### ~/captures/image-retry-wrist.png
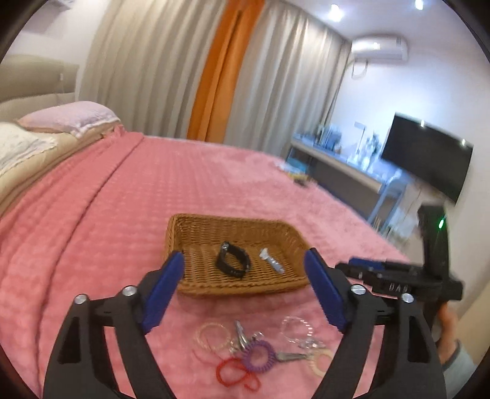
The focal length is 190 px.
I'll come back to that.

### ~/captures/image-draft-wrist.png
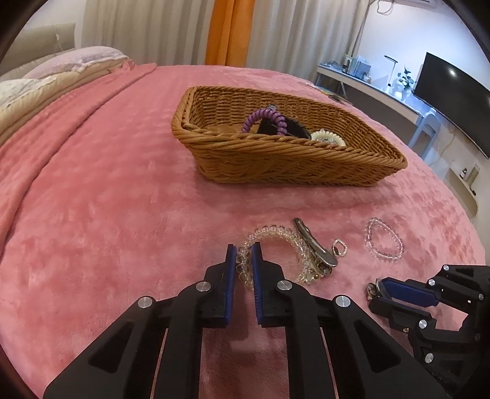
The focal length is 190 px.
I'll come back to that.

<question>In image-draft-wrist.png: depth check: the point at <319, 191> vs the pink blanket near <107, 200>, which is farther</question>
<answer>Depth comparison of the point at <319, 191> and the pink blanket near <107, 200>: the farther is the point at <319, 191>.</answer>
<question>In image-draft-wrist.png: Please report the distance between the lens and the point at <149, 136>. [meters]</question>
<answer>The depth of the point at <149, 136> is 0.23 meters.</answer>
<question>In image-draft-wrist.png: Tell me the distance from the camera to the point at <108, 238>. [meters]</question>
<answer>Measured from the camera, the point at <108, 238> is 0.12 meters away.</answer>
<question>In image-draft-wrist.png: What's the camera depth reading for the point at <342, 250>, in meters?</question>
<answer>The distance between the camera and the point at <342, 250> comes out to 0.15 meters.</answer>
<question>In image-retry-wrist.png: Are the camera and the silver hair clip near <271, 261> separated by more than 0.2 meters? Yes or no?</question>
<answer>Yes.</answer>
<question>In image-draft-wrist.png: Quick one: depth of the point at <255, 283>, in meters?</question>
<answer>Along the camera's viewing axis, the point at <255, 283> is 0.09 meters out.</answer>
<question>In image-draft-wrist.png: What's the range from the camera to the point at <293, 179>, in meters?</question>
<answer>From the lens, the point at <293, 179> is about 0.19 meters away.</answer>
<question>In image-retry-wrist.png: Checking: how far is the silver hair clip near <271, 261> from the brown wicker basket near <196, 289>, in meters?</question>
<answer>Straight-line distance, the silver hair clip near <271, 261> to the brown wicker basket near <196, 289>: 0.19 meters.</answer>
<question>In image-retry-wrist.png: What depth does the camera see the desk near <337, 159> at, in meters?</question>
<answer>By my estimate, the desk near <337, 159> is 1.59 meters from the camera.</answer>
